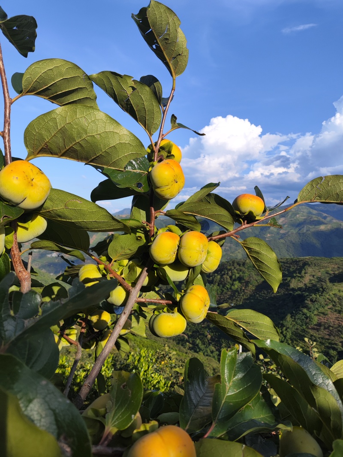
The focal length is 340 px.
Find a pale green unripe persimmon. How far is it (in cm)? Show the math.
Position in the image: (167, 179)
Edges: (166, 199), (168, 158)
Apparent size = √((168 − 166)² + (199 − 158)²) = 41 px
Physical size ≈ 6.0 cm
Distance = focal length × physical size ÷ apparent size = 340 × 6.0 ÷ 41 = 49.8 cm
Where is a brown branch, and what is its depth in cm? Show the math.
Position in the image: (112, 337)
Edges: (77, 407), (151, 261)
Apparent size = √((151 − 77)² + (407 − 261)²) = 164 px
Physical size ≈ 21.8 cm
Distance = focal length × physical size ÷ apparent size = 340 × 21.8 ÷ 164 = 45.2 cm
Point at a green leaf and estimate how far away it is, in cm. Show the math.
Position in the image: (82, 137)
Edges: (25, 129), (144, 147)
Apparent size = √((144 − 25)² + (147 − 129)²) = 120 px
Physical size ≈ 14.9 cm
Distance = focal length × physical size ÷ apparent size = 340 × 14.9 ÷ 120 = 42.2 cm
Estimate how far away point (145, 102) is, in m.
0.529
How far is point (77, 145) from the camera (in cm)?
42.0
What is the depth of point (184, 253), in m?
0.515
